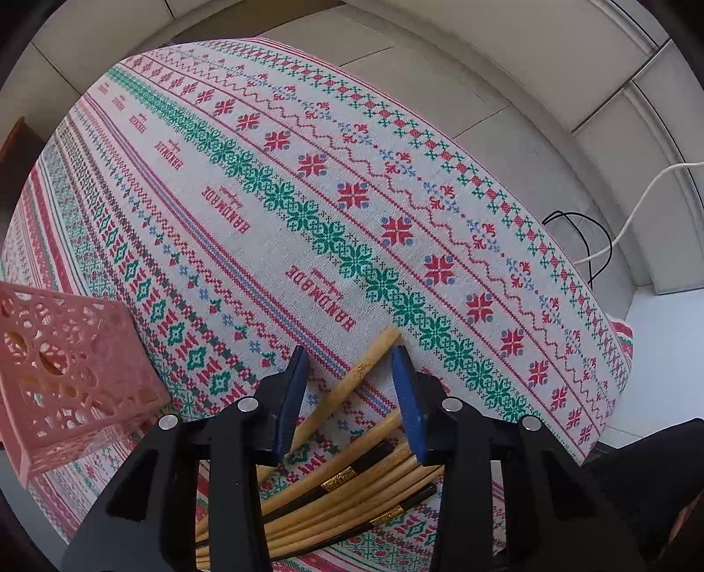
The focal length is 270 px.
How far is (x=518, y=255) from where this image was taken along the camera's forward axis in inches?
5.09

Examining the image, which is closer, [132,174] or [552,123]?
[132,174]

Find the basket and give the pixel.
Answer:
(66, 370)

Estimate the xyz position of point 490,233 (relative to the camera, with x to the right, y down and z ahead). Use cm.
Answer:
(7.5, -2.9, 13.1)

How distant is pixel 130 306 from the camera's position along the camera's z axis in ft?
0.41

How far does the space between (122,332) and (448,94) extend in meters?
0.64

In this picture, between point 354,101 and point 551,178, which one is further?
point 551,178

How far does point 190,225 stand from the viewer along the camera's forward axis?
12.9 centimetres

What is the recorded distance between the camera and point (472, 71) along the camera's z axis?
0.45 metres

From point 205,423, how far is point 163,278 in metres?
0.09

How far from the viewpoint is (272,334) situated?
0.407 ft

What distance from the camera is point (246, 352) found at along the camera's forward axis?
12.3cm

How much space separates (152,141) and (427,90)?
527 millimetres

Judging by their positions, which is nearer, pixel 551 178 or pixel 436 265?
pixel 436 265

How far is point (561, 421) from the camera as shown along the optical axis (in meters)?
0.12

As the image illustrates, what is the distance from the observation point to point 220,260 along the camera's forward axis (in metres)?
0.13

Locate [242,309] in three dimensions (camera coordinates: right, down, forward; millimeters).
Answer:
(-53, 11, 125)
